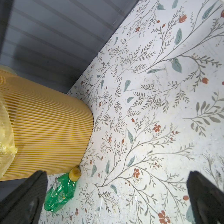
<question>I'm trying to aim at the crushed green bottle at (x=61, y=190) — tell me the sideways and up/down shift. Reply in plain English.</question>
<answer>Pointing the fingers straight at the crushed green bottle at (x=61, y=190) calls for a shift of 16.1 centimetres left and 33.3 centimetres down.</answer>
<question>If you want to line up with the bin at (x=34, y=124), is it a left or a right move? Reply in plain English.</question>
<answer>For alignment with the bin at (x=34, y=124), the direction of travel is left.</answer>
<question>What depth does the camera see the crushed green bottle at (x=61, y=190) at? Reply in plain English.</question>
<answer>In this image, the depth of the crushed green bottle at (x=61, y=190) is roughly 42.2 centimetres.</answer>
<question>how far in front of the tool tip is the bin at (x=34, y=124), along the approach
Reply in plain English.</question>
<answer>The approach depth from the fingertips to the bin at (x=34, y=124) is about 20.8 centimetres.</answer>
